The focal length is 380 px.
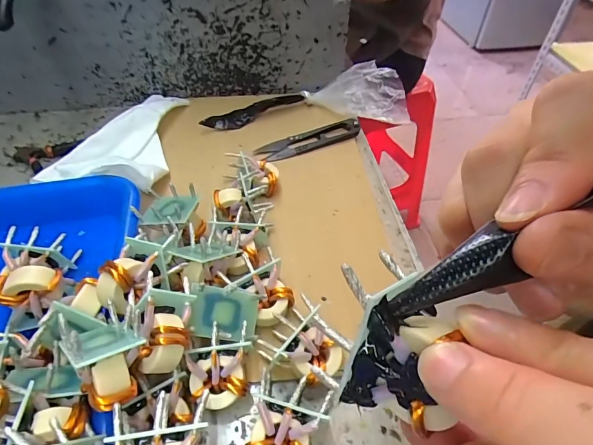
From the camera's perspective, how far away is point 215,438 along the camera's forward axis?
0.19m

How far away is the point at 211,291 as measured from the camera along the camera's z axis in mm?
209

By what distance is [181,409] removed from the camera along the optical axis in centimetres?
18.8

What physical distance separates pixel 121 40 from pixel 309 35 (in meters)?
0.18

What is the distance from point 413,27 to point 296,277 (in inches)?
26.55

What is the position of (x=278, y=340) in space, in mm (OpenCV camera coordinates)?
(-11, 69, 225)

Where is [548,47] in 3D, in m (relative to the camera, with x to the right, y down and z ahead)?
(0.748, -0.519, 1.132)

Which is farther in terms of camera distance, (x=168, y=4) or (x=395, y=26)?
(x=395, y=26)

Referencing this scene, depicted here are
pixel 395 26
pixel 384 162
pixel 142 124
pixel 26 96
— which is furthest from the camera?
pixel 384 162

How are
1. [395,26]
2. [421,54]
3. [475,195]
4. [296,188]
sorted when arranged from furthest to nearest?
[421,54] → [395,26] → [296,188] → [475,195]

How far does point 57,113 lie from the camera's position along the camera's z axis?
1.292ft

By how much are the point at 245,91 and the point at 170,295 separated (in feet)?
0.94

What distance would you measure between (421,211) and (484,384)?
49.65 inches

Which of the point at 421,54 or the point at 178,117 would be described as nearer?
the point at 178,117

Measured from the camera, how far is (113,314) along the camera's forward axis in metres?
0.18

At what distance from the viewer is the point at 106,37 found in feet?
1.15

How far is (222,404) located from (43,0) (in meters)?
0.35

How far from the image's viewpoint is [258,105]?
37.7cm

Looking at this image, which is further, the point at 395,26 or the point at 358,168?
the point at 395,26

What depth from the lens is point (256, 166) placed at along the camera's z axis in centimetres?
30.7

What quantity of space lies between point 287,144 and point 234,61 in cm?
11.1

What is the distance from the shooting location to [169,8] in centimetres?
34.0

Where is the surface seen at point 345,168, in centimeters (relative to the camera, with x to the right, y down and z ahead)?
(4.3, -4.7, 33.5)
